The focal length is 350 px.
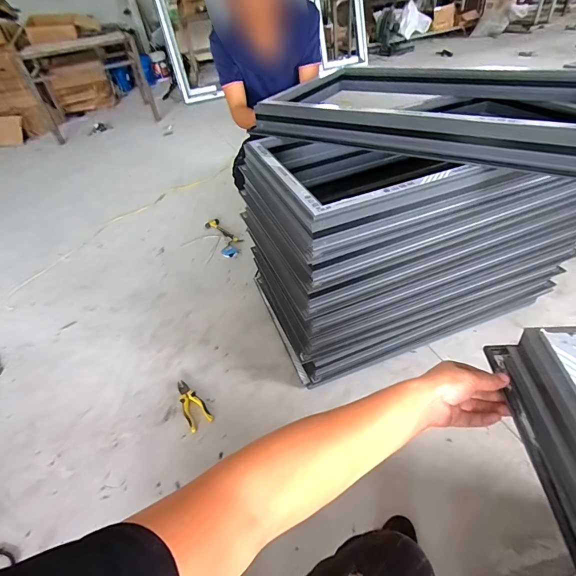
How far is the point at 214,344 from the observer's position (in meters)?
1.304

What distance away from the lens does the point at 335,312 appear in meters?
0.881

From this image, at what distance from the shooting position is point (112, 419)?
3.595 ft

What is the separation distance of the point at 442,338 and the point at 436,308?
0.508ft

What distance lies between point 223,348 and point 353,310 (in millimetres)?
578

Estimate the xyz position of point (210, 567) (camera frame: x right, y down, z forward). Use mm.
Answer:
(-51, 184, 234)

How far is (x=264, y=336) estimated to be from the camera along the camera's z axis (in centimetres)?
133.3

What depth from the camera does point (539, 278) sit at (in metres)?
1.150

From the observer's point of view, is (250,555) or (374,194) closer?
(250,555)

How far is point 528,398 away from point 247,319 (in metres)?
1.069

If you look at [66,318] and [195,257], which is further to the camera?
[195,257]

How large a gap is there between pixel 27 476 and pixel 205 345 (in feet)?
2.007

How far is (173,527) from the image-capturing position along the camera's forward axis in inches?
9.05

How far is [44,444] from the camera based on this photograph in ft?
3.379

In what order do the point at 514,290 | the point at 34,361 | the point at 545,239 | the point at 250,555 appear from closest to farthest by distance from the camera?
the point at 250,555
the point at 545,239
the point at 514,290
the point at 34,361

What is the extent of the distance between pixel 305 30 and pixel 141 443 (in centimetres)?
160.2

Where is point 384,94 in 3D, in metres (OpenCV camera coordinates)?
(0.365, -0.731, 1.339)

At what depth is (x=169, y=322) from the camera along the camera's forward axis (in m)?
1.398

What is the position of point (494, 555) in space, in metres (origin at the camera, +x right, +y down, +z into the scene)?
(0.451, 0.583, 0.774)

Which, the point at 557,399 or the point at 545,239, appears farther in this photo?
the point at 545,239

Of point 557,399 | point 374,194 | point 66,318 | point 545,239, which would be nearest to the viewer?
point 557,399

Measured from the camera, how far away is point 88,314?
1453 mm

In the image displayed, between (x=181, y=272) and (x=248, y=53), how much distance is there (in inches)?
36.96
